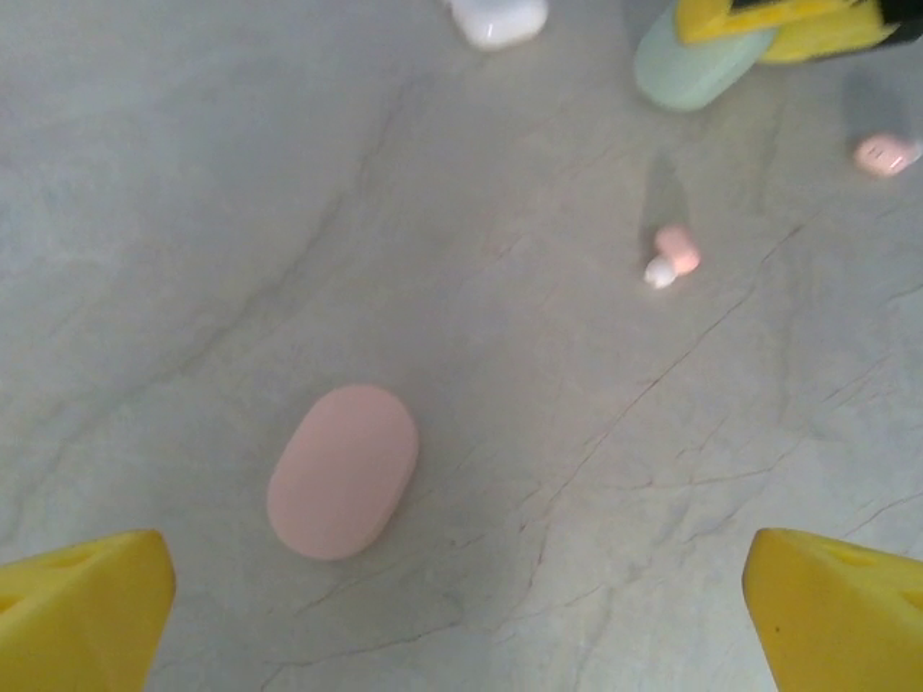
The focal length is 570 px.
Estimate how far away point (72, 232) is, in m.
0.249
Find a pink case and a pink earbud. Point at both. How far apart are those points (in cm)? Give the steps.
Pink case: at (343, 469), depth ≈ 18.5 cm
Pink earbud: at (671, 253), depth ≈ 22.5 cm
Offset in the image plane ≈ 14.5 cm
Depth offset = 22.5 - 18.5 = 4.0 cm
Straight-line distance = sqrt(offset in the image plane^2 + depth offset^2) = sqrt(14.5^2 + 4.0^2) = 15.0 cm
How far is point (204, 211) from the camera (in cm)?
25.2
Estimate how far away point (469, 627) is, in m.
0.190
